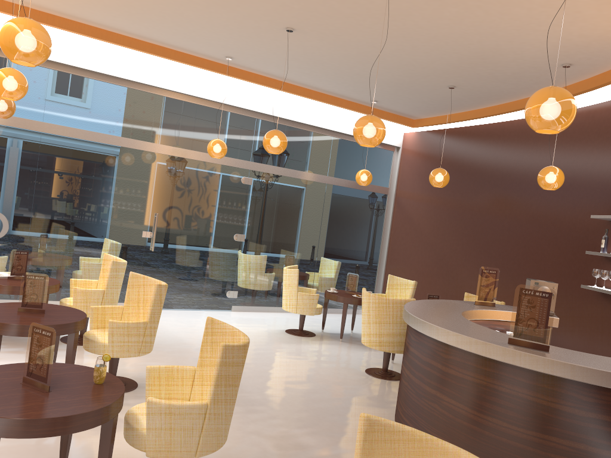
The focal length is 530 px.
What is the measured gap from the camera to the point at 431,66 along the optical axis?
7.04m

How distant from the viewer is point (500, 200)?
8593mm

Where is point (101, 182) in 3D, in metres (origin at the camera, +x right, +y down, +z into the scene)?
(-3.07, -0.70, 7.95)

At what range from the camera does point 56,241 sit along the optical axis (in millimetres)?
7692

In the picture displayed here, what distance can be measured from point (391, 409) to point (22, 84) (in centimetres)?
465

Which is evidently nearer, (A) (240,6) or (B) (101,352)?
(B) (101,352)

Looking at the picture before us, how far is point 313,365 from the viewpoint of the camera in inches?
255

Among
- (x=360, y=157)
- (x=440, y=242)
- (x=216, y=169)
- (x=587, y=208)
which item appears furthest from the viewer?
(x=360, y=157)

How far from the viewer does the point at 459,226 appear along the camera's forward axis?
30.7ft

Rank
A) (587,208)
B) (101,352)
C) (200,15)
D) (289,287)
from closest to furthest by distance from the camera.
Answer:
(101,352)
(200,15)
(587,208)
(289,287)

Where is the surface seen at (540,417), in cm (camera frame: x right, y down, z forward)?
(149, 119, 335)

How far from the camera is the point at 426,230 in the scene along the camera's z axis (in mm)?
10051

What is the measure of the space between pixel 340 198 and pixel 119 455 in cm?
729

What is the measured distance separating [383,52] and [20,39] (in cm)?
460

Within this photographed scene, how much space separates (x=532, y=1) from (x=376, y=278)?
689 centimetres

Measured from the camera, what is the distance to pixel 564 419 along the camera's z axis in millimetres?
3277

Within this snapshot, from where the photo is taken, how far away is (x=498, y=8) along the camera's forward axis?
505 centimetres

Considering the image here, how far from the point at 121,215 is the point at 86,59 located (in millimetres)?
2312

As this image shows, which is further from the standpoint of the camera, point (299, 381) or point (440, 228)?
point (440, 228)

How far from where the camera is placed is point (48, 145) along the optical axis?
24.7 feet

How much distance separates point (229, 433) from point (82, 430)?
5.89 feet

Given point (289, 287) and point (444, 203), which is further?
point (444, 203)

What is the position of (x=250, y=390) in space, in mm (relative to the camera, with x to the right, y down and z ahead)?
(-548, 1609, 5255)
